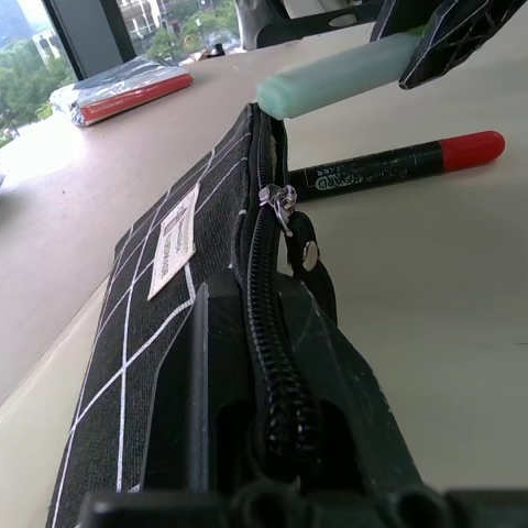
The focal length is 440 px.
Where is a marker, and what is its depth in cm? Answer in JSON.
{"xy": [440, 156], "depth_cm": 23.0}
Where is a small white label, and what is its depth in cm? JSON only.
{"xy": [176, 244], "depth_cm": 16.0}
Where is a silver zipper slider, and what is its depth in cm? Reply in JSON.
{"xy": [282, 198], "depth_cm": 11.2}
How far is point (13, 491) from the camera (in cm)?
16.4
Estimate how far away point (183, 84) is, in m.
0.581
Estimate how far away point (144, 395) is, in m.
0.120
